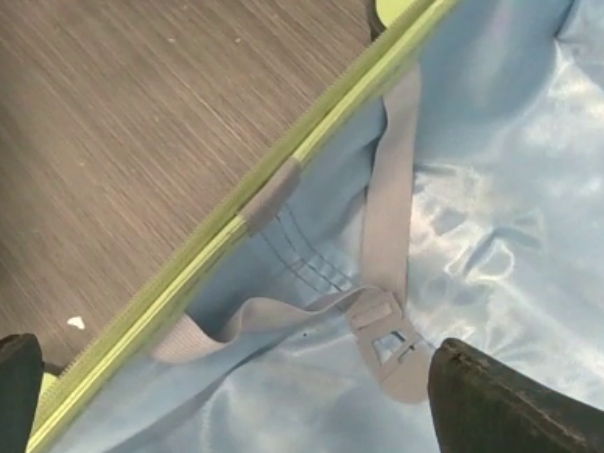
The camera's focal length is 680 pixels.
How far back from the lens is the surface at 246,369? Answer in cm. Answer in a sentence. I'd estimate 33.2 centimetres.
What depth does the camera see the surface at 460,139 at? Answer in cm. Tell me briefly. Maybe 37.0 centimetres.
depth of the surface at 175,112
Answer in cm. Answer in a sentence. It's about 41.0 centimetres away.
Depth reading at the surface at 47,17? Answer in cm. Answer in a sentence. The camera is 43.5 centimetres from the surface at 47,17.
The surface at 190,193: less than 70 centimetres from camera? Yes.
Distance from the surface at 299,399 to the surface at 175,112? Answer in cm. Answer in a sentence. I'd say 18.9 centimetres.
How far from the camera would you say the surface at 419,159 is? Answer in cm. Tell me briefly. About 35.9 centimetres from the camera.
